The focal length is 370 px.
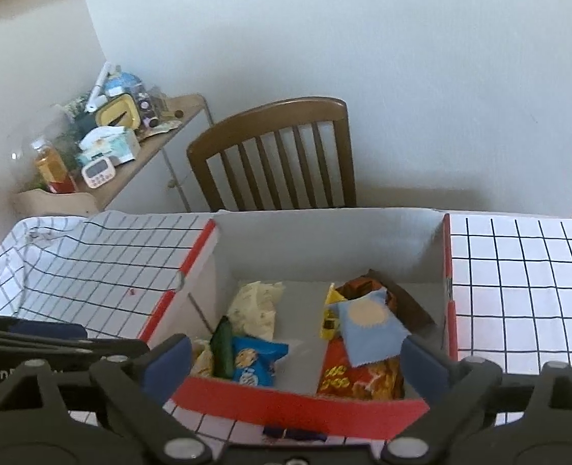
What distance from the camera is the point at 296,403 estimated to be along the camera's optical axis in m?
0.27

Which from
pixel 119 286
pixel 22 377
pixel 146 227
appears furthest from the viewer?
pixel 146 227

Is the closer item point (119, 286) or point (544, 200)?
point (119, 286)

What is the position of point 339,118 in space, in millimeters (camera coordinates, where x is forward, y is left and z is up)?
(1002, -145, 314)

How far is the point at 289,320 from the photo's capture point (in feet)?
1.47

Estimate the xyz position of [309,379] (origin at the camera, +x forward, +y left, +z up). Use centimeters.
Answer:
(37.7, -2.4, -15.4)

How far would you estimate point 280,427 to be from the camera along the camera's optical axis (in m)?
0.33

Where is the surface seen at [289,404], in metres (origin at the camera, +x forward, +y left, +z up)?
(0.274, -0.002, -0.134)

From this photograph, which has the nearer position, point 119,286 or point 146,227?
point 119,286

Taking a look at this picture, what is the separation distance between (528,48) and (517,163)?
1.301 feet

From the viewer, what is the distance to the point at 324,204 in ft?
3.89

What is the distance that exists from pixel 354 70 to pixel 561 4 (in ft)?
2.23

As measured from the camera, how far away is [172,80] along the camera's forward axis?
1205 millimetres

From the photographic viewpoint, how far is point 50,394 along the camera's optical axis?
65 mm

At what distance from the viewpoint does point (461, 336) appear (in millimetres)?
370

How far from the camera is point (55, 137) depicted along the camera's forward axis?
2.952 ft

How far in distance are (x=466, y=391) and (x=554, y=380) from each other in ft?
0.08

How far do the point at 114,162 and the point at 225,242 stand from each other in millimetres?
608

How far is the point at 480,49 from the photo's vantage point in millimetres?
894

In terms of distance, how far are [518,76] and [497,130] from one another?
0.20 meters

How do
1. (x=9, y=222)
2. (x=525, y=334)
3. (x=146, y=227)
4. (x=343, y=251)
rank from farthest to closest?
(x=9, y=222) → (x=146, y=227) → (x=343, y=251) → (x=525, y=334)

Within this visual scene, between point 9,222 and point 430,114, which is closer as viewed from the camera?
point 9,222

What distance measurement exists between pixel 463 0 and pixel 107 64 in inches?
45.28
